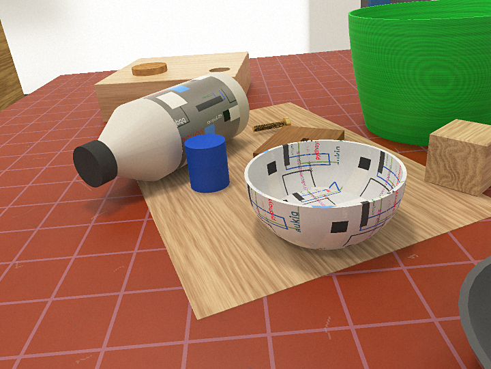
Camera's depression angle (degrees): 27°
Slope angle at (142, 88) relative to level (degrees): 90°
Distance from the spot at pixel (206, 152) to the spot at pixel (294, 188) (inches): 2.6 inches
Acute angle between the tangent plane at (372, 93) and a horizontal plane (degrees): 77°
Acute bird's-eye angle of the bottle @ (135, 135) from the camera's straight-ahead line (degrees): 37°
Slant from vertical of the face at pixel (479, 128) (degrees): 90°
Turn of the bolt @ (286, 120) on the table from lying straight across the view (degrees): 17°
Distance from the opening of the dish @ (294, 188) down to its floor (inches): 1.2 inches
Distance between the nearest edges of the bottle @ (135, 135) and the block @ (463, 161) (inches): 6.2 inches
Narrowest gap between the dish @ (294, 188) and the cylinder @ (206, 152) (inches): 1.5 inches
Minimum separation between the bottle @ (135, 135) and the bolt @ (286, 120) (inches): 0.6 inches
